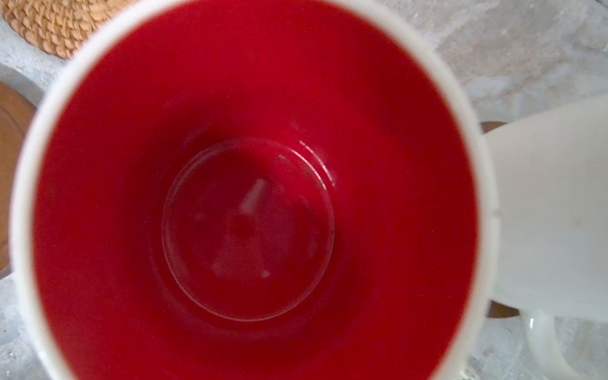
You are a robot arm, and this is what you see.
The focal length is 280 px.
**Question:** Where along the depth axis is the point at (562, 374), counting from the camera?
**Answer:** Depth: 0.160 meters.

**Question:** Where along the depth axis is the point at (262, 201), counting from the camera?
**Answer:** Depth: 0.122 meters.

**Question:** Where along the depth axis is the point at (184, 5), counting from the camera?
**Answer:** Depth: 0.048 meters.

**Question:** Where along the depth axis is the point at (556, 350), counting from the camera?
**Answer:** Depth: 0.167 meters.

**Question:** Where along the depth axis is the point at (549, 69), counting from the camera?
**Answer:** Depth: 0.228 meters.

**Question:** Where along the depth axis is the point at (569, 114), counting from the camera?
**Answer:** Depth: 0.138 meters.

